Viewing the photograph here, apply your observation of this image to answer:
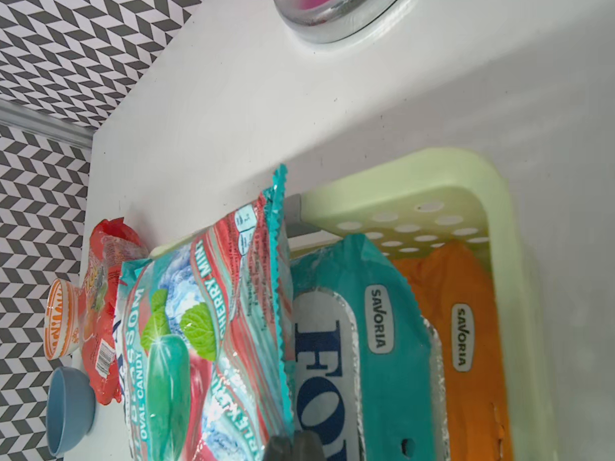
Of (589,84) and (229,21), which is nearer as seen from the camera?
(589,84)

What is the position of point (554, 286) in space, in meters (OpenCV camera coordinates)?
(0.097, 0.021, 0.147)

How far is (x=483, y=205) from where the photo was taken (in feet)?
0.30

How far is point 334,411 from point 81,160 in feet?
2.44

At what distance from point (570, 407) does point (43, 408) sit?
29.29 inches

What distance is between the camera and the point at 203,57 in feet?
1.17

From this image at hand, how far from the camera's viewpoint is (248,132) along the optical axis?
0.951 ft

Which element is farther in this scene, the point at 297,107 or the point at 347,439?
the point at 297,107

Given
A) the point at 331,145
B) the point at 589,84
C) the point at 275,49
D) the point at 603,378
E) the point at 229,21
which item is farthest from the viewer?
the point at 229,21

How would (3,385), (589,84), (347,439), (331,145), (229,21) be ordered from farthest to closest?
(3,385) → (229,21) → (331,145) → (589,84) → (347,439)

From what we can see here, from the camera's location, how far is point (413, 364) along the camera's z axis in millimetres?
104

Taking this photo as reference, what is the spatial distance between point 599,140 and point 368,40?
0.435 feet

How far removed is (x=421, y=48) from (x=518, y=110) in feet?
0.21

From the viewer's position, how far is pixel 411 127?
0.20m

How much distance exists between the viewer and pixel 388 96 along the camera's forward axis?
0.689ft

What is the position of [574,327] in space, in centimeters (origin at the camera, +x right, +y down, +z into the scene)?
(10.0, 3.5, 14.0)

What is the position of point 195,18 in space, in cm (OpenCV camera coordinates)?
(-12.7, -22.1, 37.9)

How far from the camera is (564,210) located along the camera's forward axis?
151 mm

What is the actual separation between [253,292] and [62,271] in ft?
2.24

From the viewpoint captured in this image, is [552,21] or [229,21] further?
[229,21]

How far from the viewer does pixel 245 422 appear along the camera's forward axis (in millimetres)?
86

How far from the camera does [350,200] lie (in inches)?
4.29
